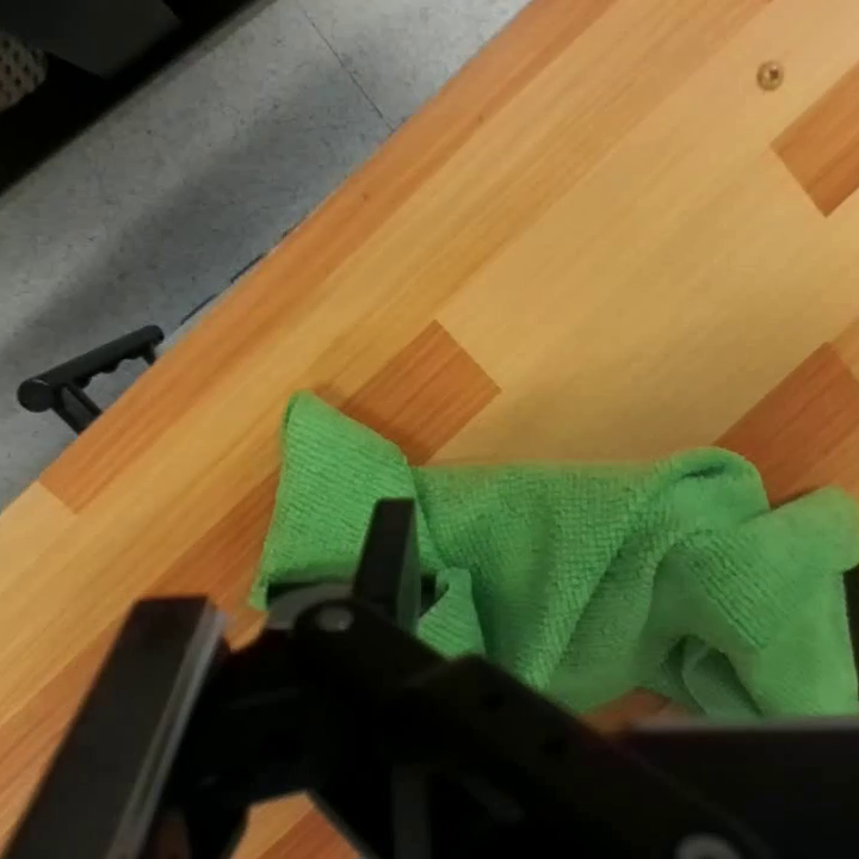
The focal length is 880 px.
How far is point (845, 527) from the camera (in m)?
0.262
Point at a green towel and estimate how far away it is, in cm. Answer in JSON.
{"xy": [625, 570], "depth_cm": 24.0}
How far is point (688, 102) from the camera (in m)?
0.249
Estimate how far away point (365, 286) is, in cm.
25.5
